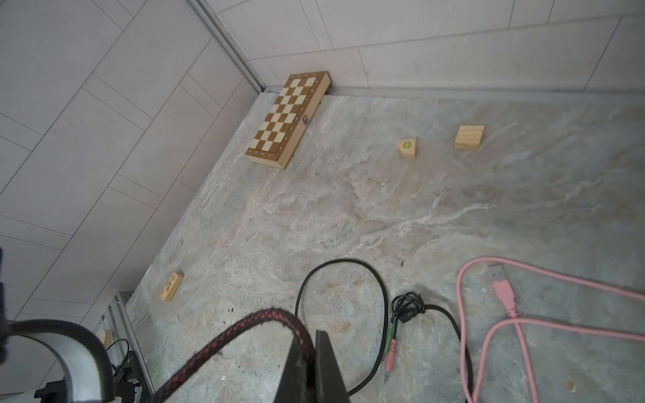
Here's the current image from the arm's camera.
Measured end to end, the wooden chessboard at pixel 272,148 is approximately 0.247 m.
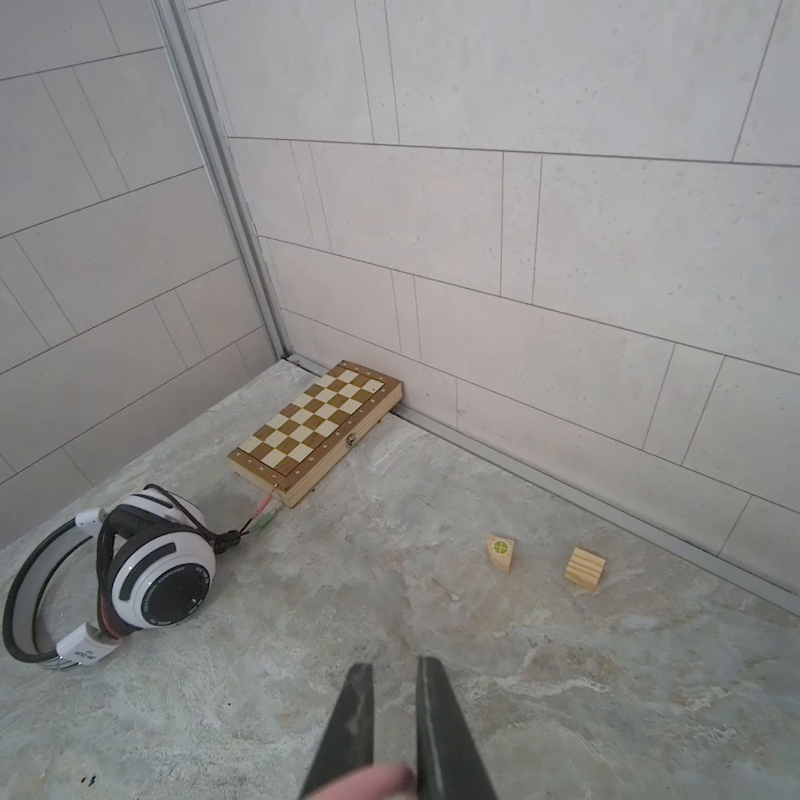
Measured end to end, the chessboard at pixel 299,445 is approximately 0.240 m.
